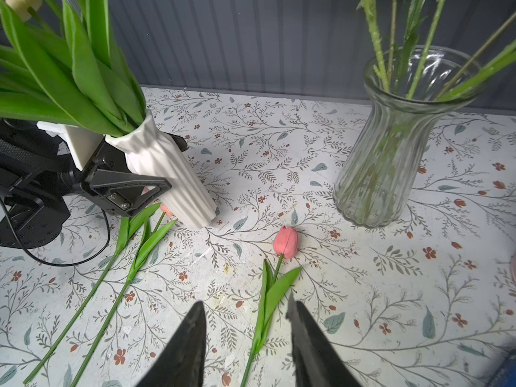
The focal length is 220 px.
how far sideways is the pink tulip seen at (286, 239) from the tool tip
(Unit: inches) Digits only. Use signs: + is right. -> +2
how far sideways is the white vase seen at (153, 155) from the tool tip
(Unit: inches) Digits only. Count right as positive. -> -4
How far away along the pointing direction is the pink tulip seen at (286, 239) from the gripper fingertips in inches? Digits only. -> 8
How far does the hand have to reach forward to get level with the white vase seen at (153, 155) in inches? Digits only. -> 7
